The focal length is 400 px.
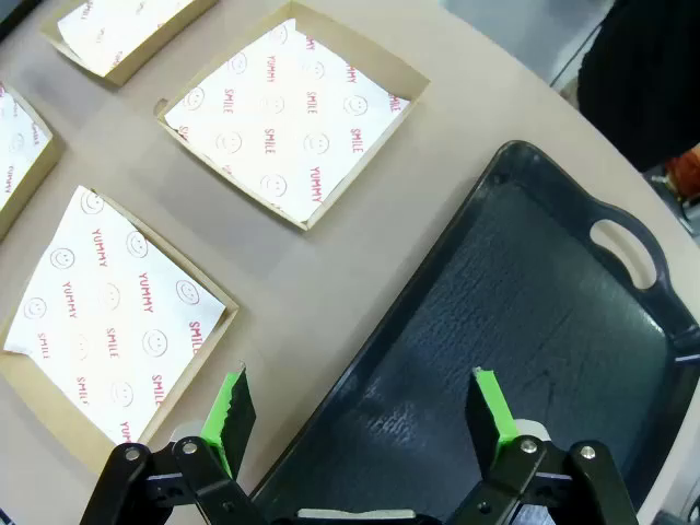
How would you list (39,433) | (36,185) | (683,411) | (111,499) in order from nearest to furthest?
(111,499)
(39,433)
(36,185)
(683,411)

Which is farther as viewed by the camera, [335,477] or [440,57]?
[440,57]

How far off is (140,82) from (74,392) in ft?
0.772

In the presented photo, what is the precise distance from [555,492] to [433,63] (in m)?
0.307

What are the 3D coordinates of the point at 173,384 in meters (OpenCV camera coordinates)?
(-0.113, 0.070, 0.223)

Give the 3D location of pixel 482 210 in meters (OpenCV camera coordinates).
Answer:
(0.091, -0.044, 0.272)

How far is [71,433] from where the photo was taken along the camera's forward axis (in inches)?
7.69

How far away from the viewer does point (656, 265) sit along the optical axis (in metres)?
0.265

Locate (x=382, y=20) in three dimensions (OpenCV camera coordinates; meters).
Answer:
(0.023, -0.215, 0.292)

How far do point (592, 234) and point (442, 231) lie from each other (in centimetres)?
13.6

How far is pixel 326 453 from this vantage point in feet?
0.754

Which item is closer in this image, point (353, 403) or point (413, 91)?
point (353, 403)

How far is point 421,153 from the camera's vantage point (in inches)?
10.75

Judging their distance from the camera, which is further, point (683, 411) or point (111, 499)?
point (683, 411)

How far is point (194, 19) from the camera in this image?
0.877 ft

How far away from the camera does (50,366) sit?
8.40 inches

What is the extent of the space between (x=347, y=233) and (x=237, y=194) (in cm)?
7.8

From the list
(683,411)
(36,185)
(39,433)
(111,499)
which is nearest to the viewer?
(111,499)

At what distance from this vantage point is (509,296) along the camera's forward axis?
26.5cm

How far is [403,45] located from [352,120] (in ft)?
0.300

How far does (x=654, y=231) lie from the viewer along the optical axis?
0.297 metres

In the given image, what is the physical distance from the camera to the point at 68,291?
21.5 centimetres

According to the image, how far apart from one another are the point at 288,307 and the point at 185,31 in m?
0.246
